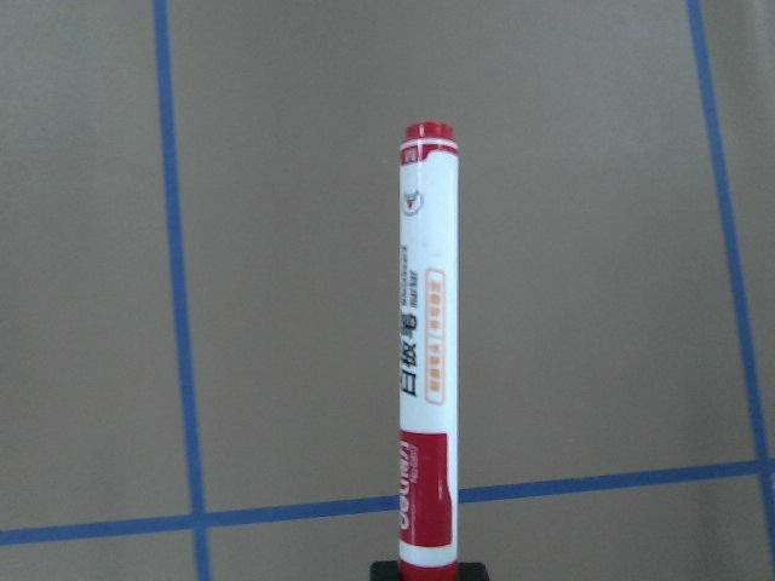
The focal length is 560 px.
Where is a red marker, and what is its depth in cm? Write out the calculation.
Location: (429, 148)
Endpoints: (400, 351), (457, 351)
Apparent size = 457 - 400 = 57 px
True size ≈ 1.4 cm
Depth = focal length · true size / apparent size = 560 · 1.4 / 57 = 13.8 cm
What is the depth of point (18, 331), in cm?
38.7
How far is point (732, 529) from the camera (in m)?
0.398
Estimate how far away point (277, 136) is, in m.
0.403
